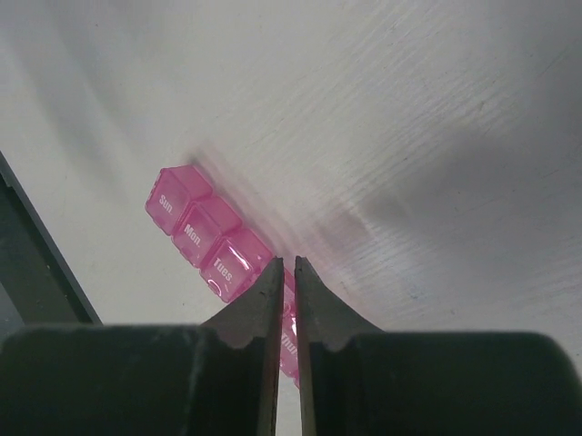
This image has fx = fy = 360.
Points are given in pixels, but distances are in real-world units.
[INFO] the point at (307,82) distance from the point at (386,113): 4.2 centimeters.
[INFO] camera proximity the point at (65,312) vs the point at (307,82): The point at (307,82).
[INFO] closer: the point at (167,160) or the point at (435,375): The point at (435,375).
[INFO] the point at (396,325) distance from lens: 18.7 centimeters.
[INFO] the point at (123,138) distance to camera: 25.8 centimeters.
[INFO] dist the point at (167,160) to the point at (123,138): 4.7 centimeters.
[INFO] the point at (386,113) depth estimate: 15.9 centimeters.
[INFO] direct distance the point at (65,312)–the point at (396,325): 36.4 centimeters.
